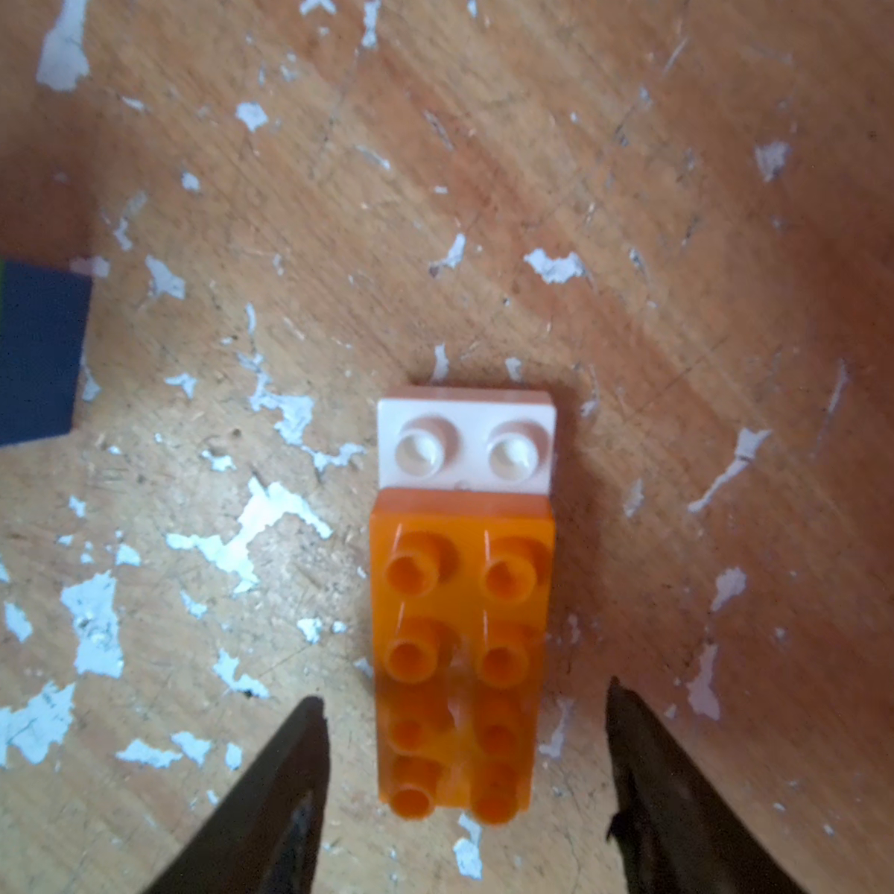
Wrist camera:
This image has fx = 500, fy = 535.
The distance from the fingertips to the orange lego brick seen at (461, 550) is 3.3 centimetres.
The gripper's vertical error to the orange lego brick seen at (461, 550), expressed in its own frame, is 3.3 centimetres up.
